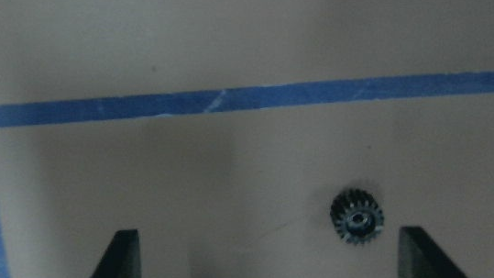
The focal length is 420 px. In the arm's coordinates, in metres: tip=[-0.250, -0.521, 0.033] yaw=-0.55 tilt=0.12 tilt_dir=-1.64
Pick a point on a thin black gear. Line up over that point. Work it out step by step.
Thin black gear: pixel (356, 213)
Going straight down, the gripper lands at: (257, 195)
Offset right in the image ≈ 0.044 m
Offset up in the image ≈ -0.009 m
Image right, in the arm's axes = (cos(yaw), sin(yaw)) = (cos(-0.55), sin(-0.55)) = (0.853, -0.523)
Image up, in the arm's axes = (-sin(yaw), cos(yaw)) = (0.523, 0.853)
Move = offset right × image right + offset up × image up = 0.044 × (0.853, -0.523) + (-0.009) × (0.523, 0.853) = (0.033, -0.031) m
New position = tip + move = (-0.250, -0.521) + (0.033, -0.031) = (-0.217, -0.552) m
Length of the move = √(0.033² + (-0.031)²) = 0.045 m
Lined up to begin with (within 0.02 m)? 0.045 ≥ 0.02, so no
